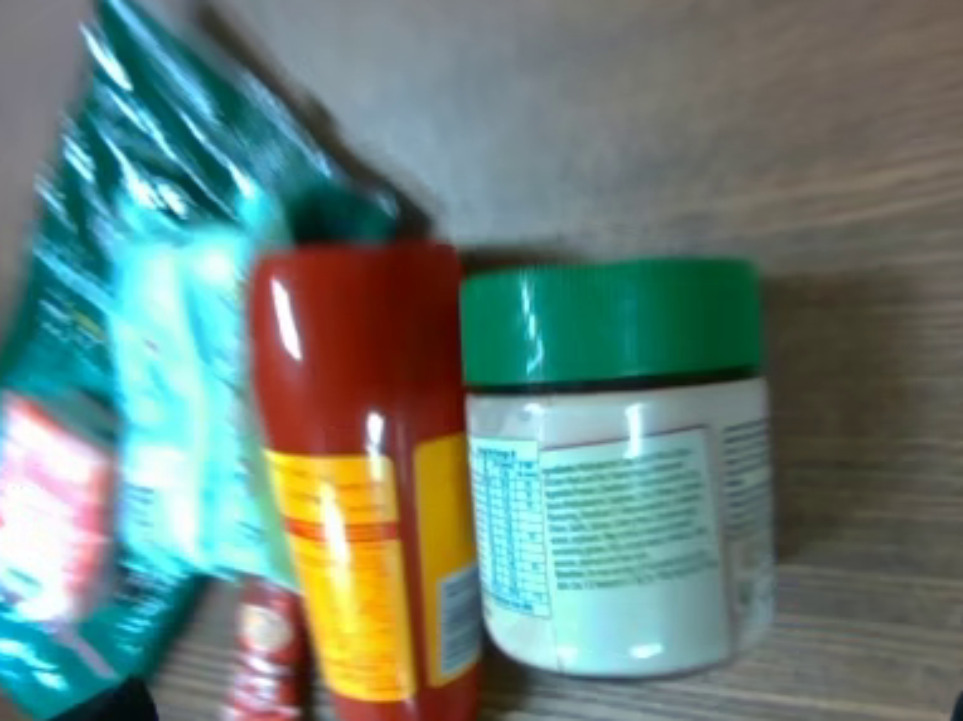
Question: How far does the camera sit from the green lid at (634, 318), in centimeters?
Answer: Approx. 15.4 cm.

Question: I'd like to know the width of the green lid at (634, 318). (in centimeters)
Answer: Approx. 2.1 cm.

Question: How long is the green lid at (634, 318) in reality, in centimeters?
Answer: Approx. 6.1 cm.

